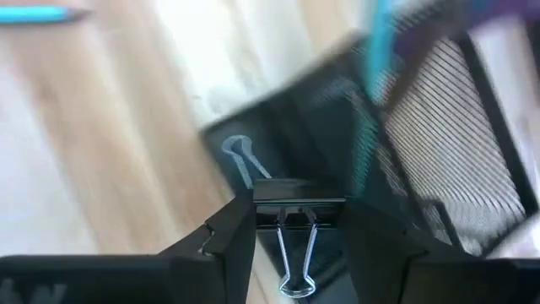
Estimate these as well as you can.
Depth of the teal pen at (x=376, y=76) from the viewer? Measure in centimeters. -> It's about 10.9 cm away.
Depth of the black binder clip at (x=297, y=201) from the viewer? Measure in centimeters. -> It's about 9.7 cm away.
If the end effector should aim straight at the teal pen at (x=376, y=76), what in-plane move is needed? Measure in centimeters. -> You'd go 3.2 cm right and 4.6 cm up.
